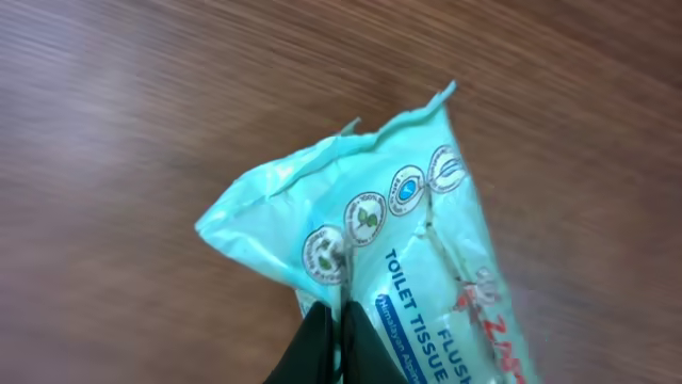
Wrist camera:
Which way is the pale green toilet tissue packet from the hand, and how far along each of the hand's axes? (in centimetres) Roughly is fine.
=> 1 centimeter to the right, 3 centimeters up and 2 centimeters forward
